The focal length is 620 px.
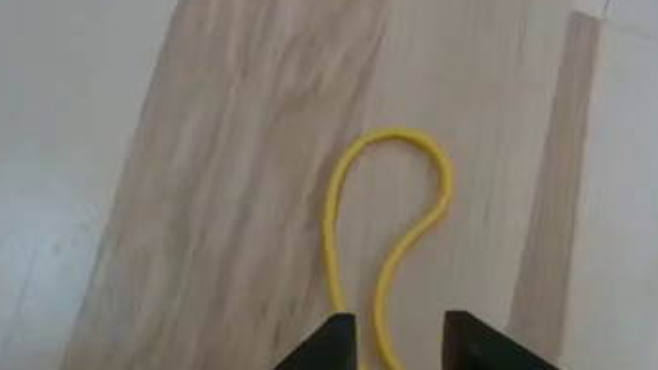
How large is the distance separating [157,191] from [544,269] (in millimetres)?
89

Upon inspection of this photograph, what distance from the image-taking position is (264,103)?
0.457ft

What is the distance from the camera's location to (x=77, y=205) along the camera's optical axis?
0.129m

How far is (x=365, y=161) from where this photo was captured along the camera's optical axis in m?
0.140

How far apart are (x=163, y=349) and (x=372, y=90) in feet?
0.240

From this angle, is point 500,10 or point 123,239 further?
point 500,10

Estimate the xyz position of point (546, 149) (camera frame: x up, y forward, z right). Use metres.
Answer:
(0.008, 0.147, 0.052)

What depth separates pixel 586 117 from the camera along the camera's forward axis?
150 mm

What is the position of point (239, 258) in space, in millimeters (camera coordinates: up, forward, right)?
(-16, 132, -19)

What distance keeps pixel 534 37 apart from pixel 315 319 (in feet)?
0.285

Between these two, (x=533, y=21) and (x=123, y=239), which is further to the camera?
(x=533, y=21)

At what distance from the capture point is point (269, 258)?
13.3 cm

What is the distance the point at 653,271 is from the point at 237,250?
99mm

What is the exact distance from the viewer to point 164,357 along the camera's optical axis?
0.125 metres

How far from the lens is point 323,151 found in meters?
0.139

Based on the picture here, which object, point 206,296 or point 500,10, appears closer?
point 206,296

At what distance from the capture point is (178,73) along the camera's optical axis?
138 millimetres

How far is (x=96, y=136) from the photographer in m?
0.133

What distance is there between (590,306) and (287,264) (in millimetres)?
72

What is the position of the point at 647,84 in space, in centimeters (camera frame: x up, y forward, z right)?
(2.5, 15.5, 8.0)

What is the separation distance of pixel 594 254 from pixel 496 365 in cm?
7.6
